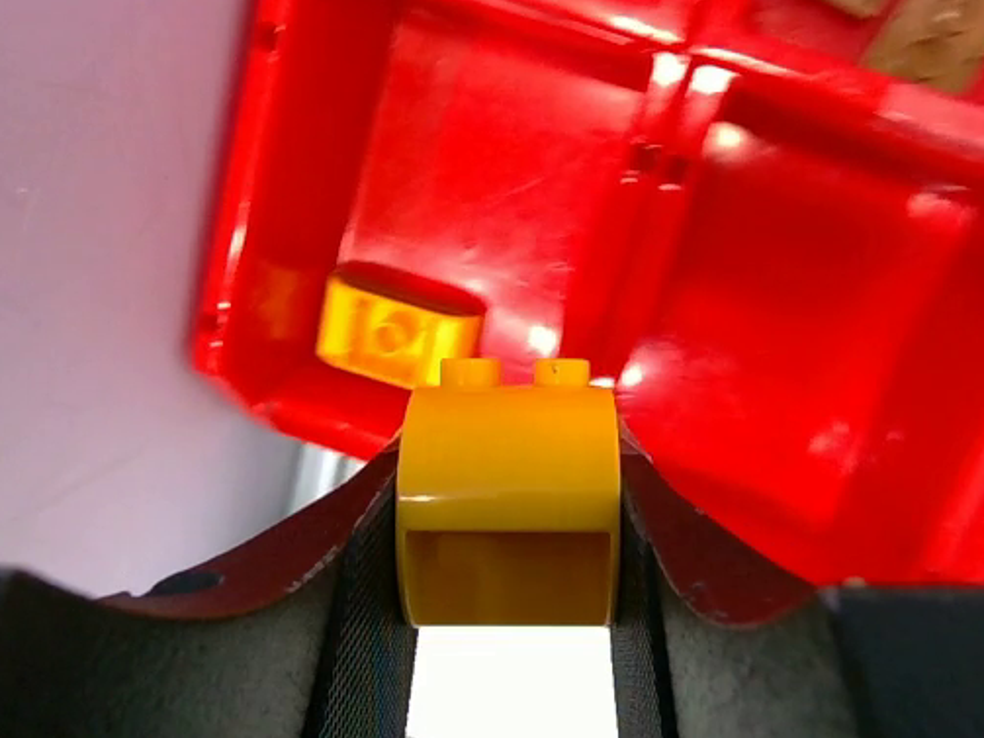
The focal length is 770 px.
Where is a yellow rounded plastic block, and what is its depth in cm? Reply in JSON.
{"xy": [509, 468], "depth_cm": 10.7}
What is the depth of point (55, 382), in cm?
19.7
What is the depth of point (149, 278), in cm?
22.0
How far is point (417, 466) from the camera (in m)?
0.108
